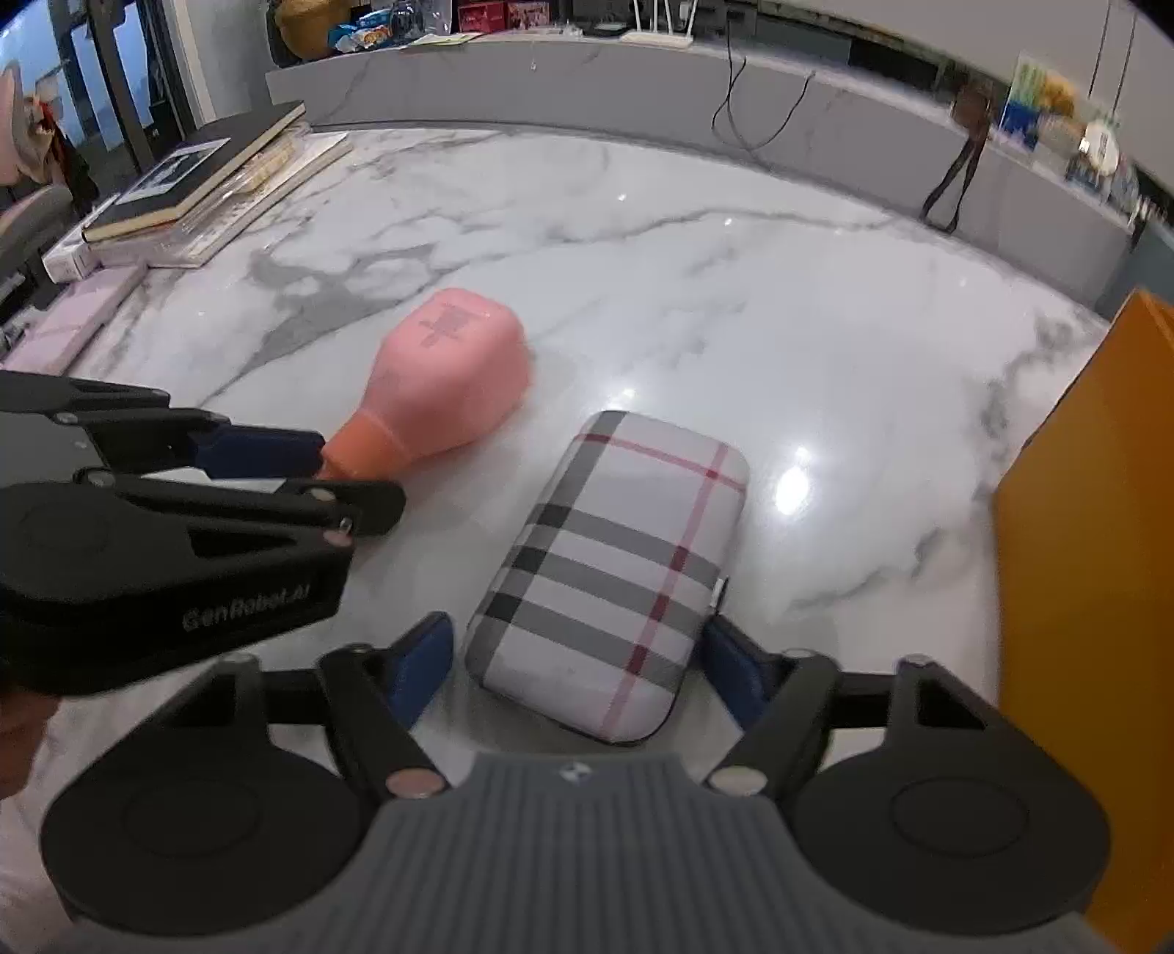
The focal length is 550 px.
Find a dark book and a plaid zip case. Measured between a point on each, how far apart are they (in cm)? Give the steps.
Dark book: pixel (226, 144), depth ~ 34.3 cm
Plaid zip case: pixel (588, 621), depth ~ 14.9 cm
Difference across the image ~ 47.4 cm
Depth difference = 34.3 - 14.9 = 19.4 cm
Total distance = sqrt(difference across the image**2 + depth difference**2) = sqrt(47.4**2 + 19.4**2) = 51.2 cm
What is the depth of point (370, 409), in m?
0.18
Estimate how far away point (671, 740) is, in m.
0.15
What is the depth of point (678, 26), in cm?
117.0
